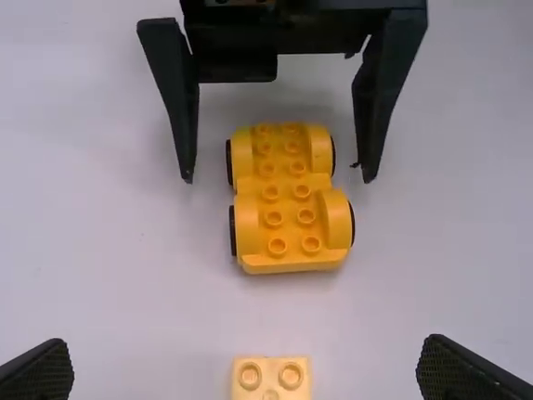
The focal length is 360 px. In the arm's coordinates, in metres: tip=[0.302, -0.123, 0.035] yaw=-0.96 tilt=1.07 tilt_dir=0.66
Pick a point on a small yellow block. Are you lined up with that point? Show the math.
Small yellow block: pixel (271, 399)
Going straight down, the gripper lands at: (258, 395)
Error right in the image ≈ 0.005 m
Error up in the image ≈ -0.002 m
Image right, in the arm's axes = (cos(yaw), sin(yaw)) = (cos(-0.96), sin(-0.96)) = (0.574, -0.819)
Image up, in the arm's axes = (-sin(yaw), cos(yaw)) = (0.819, 0.574)
Move = error right × image right + error up × image up = 0.005 × (0.574, -0.819) + (-0.002) × (0.819, 0.574) = (0.001, -0.005) m
Target = tip + move = (0.302, -0.123) + (0.001, -0.005) = (0.303, -0.128) m
Distance to move = √(0.001² + (-0.005)²) = 0.005 m
Lined up (within 0.02 m)? 0.005 < 0.02, so yes
